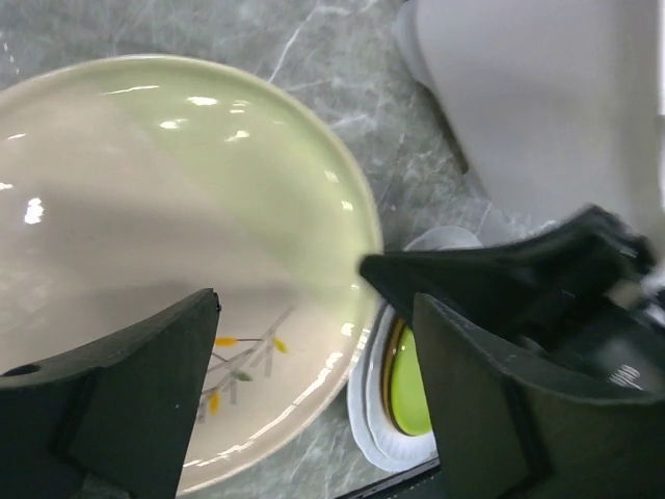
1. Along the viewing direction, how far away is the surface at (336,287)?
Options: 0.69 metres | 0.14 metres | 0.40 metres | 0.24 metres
0.24 metres
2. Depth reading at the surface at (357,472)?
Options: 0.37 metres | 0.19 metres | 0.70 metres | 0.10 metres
0.37 metres
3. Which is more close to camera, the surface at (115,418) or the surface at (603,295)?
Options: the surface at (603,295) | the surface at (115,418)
the surface at (115,418)
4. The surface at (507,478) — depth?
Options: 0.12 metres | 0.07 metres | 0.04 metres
0.07 metres
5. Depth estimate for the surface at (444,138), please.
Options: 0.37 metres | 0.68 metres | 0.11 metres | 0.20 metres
0.37 metres
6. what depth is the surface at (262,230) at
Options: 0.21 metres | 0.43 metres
0.21 metres
